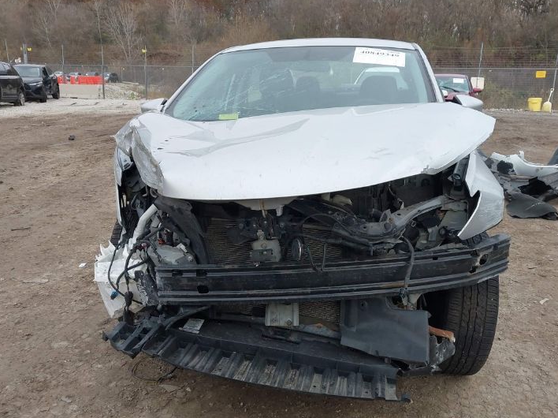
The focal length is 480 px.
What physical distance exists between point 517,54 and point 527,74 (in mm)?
5040

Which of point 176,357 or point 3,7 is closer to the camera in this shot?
point 176,357

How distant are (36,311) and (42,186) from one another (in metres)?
3.76

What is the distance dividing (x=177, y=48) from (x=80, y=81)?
14.6m

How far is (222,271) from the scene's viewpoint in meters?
2.11

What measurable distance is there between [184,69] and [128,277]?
2617cm

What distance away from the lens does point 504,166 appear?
612cm

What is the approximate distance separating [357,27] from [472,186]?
33.7m

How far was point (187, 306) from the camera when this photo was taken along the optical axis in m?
2.21

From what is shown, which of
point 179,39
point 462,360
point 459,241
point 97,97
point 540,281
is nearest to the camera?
point 459,241

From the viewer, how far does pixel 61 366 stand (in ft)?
9.16

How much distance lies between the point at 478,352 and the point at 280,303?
1140 millimetres

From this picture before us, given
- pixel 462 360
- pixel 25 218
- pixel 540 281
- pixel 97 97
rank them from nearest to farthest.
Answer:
pixel 462 360 < pixel 540 281 < pixel 25 218 < pixel 97 97

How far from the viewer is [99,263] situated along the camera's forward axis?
2.65m

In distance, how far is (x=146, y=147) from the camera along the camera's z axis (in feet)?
7.63

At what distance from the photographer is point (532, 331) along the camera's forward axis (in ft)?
10.2

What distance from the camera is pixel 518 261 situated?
13.9 feet

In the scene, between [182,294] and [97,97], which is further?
[97,97]

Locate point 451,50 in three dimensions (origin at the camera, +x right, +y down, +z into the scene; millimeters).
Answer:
(9701, -8892, 27012)

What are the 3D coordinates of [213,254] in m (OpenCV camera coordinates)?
(-0.31, 0.21, 2.25)

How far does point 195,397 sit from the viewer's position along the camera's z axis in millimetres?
2535

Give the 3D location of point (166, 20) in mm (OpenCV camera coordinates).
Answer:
(-11286, -18909, 48972)

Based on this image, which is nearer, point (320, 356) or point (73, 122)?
point (320, 356)
